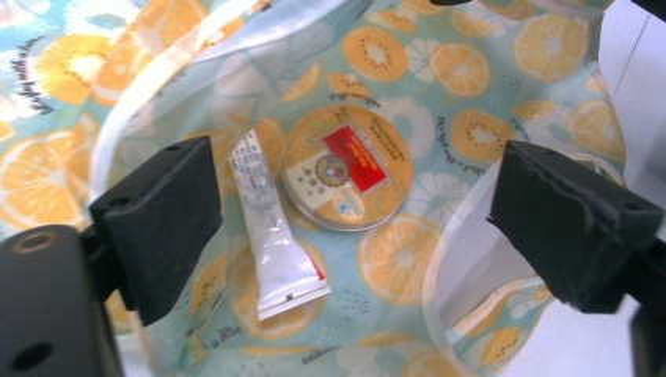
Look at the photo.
The location of the round tin near column 349, row 167: how do I move the white tube near column 270, row 236 there, using the camera's left/right, up/down and forward/back? Answer in cm. Count left and up and forward as positive. Return JSON. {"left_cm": -3.9, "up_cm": 3.4, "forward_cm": 1.5}
Is the width of the round tin near column 349, row 167 too great for fingers that open to 10 centimetres? Return JSON. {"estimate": false}
